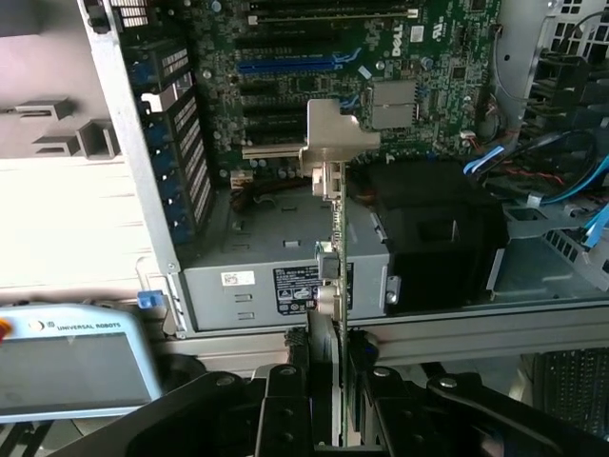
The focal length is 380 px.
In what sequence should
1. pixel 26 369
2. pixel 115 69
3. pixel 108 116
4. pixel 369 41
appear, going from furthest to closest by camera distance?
pixel 26 369 > pixel 108 116 > pixel 369 41 > pixel 115 69

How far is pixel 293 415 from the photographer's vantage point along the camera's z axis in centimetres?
8.3

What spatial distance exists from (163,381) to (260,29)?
0.492m

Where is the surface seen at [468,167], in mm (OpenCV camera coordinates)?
(139, -56, 314)

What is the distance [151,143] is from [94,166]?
7.63 inches

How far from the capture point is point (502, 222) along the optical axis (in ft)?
1.011

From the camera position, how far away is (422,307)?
1.075 feet

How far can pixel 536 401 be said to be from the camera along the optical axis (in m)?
0.831

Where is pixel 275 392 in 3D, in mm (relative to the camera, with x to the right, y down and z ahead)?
(-7, 41, 96)

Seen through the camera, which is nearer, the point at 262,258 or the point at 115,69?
the point at 115,69

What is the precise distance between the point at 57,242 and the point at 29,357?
0.178 m

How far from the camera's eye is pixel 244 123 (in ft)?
1.240

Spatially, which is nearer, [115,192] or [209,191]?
[209,191]

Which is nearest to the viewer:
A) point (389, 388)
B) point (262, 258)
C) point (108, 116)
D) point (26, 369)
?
point (389, 388)

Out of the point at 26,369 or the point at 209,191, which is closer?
the point at 209,191

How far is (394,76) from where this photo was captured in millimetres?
363

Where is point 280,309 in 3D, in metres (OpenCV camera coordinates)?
(-0.020, 0.065, 0.319)

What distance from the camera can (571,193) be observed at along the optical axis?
336 mm

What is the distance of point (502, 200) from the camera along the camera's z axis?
1.196 ft

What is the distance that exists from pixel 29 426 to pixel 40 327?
1.613 m

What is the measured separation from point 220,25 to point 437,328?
0.481 m

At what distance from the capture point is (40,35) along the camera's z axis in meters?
0.341

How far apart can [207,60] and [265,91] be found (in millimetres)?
60
